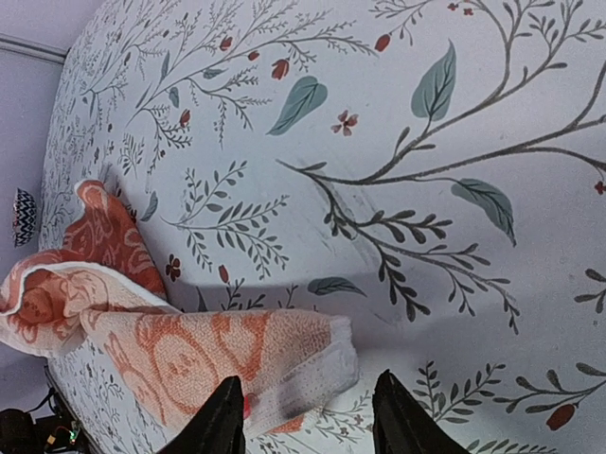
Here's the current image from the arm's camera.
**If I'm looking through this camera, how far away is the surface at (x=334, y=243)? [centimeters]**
About 12.2 centimeters from the camera.

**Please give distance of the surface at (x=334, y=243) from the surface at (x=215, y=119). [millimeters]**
Close to 100 millimeters.

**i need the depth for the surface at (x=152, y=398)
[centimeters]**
Maybe 15.5 centimeters.

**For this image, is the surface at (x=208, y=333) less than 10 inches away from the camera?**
yes

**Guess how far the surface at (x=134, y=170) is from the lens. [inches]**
Close to 8.8 inches.

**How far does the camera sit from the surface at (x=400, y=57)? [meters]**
The camera is 0.109 meters from the surface at (x=400, y=57).

